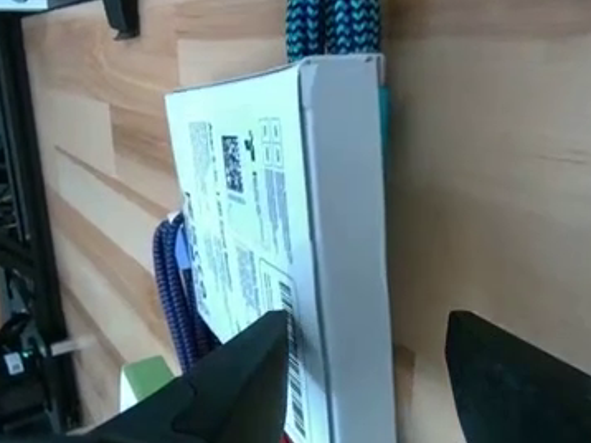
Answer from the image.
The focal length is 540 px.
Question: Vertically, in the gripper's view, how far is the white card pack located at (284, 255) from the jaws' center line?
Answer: Offset is 0.7 inches up.

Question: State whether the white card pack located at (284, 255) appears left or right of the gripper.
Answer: Confirmed: left.

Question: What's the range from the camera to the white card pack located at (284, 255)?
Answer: The depth is 4.2 inches.

